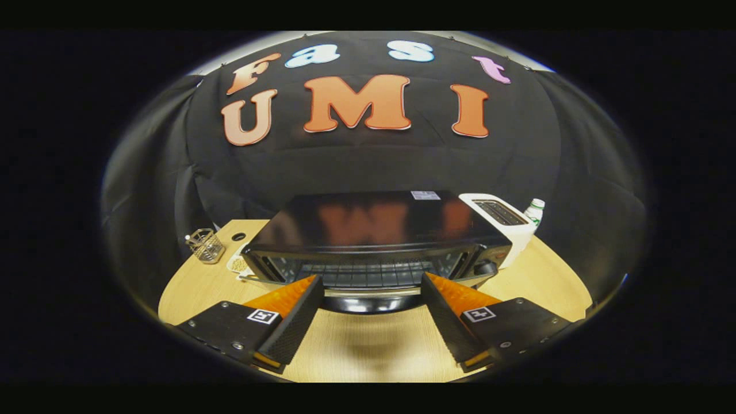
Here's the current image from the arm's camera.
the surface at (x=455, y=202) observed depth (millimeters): 336
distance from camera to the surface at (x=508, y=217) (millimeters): 355
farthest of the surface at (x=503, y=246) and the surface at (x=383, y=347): surface at (x=383, y=347)
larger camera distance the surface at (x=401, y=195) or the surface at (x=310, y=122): surface at (x=310, y=122)
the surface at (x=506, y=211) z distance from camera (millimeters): 375
